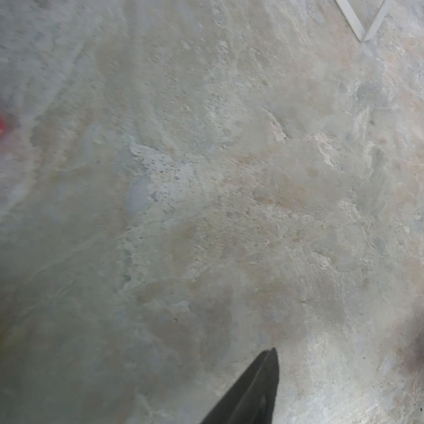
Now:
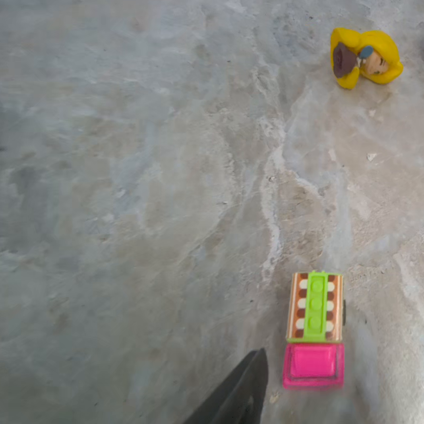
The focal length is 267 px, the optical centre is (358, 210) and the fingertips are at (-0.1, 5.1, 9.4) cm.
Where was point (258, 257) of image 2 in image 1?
out of view
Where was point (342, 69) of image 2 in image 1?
out of view
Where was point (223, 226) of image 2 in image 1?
out of view
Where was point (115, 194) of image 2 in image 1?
[415, 215]
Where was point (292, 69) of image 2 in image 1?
out of view
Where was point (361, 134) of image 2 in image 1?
out of view
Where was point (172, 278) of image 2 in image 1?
[423, 306]
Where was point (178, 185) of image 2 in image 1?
out of view
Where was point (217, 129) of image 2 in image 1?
out of view
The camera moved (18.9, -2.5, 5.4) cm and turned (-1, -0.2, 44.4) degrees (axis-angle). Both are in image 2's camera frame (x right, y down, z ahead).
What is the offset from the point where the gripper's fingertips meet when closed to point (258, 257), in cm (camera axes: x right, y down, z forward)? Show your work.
Match in image 1: out of view, so can't triangulate
Estimated depth ≈ 16.3 cm
Right of the camera ≈ -6.1 cm
Down from the camera ≈ 2.6 cm
Offset = (right, down, depth) − fingertips = (-6.1, 2.6, 16.3) − (-0.1, 5.1, 9.4) = (-6.0, -2.5, 6.9) cm
If I closed now, would that point be between the fingertips? no
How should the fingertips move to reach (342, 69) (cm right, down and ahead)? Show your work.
Match in image 1: out of view, so can't triangulate
Estimated depth ≈ 21.2 cm
Right of the camera ≈ -1.3 cm
Down from the camera ≈ -10.5 cm
Offset = (right, down, depth) − fingertips = (-1.3, -10.5, 21.2) − (-0.1, 5.1, 9.4) = (-1.2, -15.6, 11.8) cm
If I closed now, would that point be between the fingertips? no
